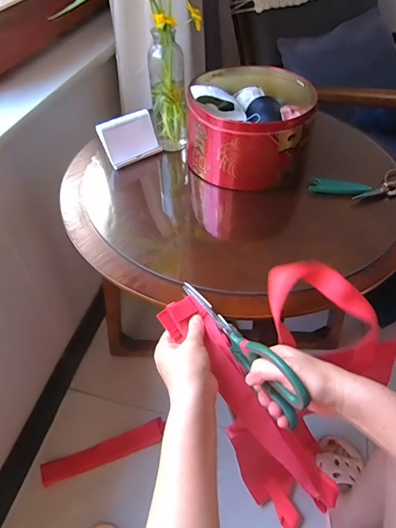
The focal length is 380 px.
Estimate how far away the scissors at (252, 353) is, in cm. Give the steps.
Opposite edges: (184, 282), (297, 418)
True size across the line of sight ≈ 19.3 cm
Size in pixels = √((297 − 184)² + (418 − 282)²) = 177 px
Depth = focal length × true size / size in pixels = 380 × 19.3 / 177 = 41.4 cm
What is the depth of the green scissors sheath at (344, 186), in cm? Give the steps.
Opposite edges: (308, 185), (371, 190)
True size across the line of sight ≈ 10.1 cm
Size in pixels = √((371 − 308)² + (190 − 185)²) = 63 px
Depth = focal length × true size / size in pixels = 380 × 10.1 / 63 = 60.9 cm
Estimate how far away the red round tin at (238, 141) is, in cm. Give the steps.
Opposite edges: (186, 123), (313, 123)
True size across the line of sight ≈ 21.7 cm
Size in pixels = 313 − 186 = 127 px
Depth = focal length × true size / size in pixels = 380 × 21.7 / 127 = 64.9 cm
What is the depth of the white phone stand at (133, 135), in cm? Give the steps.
Opposite edges: (103, 148), (153, 127)
True size across the line of sight ≈ 9.4 cm
Size in pixels = √((153 − 103)² + (148 − 127)²) = 54 px
Depth = focal length × true size / size in pixels = 380 × 9.4 / 54 = 66.1 cm
